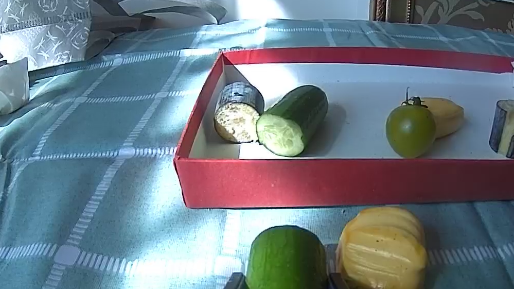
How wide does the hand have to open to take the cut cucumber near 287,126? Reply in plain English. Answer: That'd be about 3.2 centimeters.
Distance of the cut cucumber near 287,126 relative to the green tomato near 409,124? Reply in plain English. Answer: Estimated: 7.7 centimeters.
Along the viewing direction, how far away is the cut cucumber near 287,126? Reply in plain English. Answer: The cut cucumber near 287,126 sits about 23.3 centimeters away.
